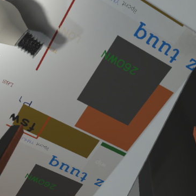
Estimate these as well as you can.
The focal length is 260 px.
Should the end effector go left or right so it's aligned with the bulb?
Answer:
Left, that's it.
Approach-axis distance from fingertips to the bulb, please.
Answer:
86 millimeters.
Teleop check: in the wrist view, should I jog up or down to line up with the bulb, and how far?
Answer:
21 millimeters up relative to the gripper axis.
